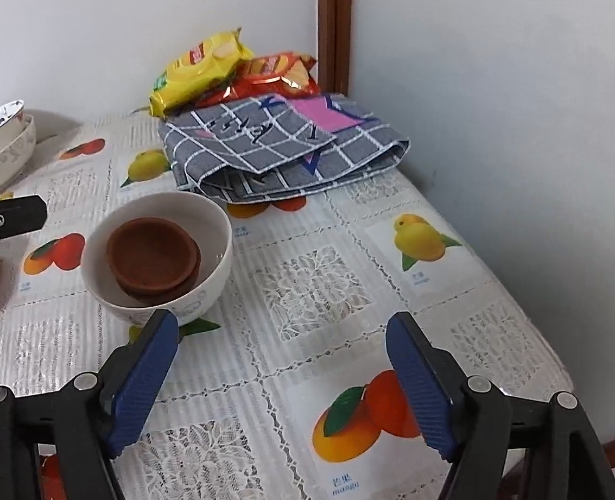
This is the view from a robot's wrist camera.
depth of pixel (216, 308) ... 26.4 cm
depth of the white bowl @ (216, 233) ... 25.9 cm
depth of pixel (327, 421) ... 20.1 cm
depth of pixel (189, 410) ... 20.3 cm
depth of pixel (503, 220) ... 39.1 cm
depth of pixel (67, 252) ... 28.9 cm
